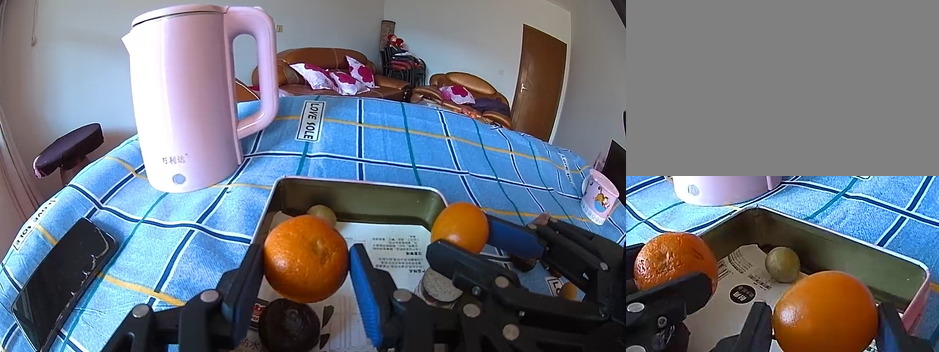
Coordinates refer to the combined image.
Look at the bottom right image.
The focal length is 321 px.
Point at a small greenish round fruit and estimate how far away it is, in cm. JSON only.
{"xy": [782, 265], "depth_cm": 22.8}
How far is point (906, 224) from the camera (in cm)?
29.3
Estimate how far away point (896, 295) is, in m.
0.203
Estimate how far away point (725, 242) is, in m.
0.236
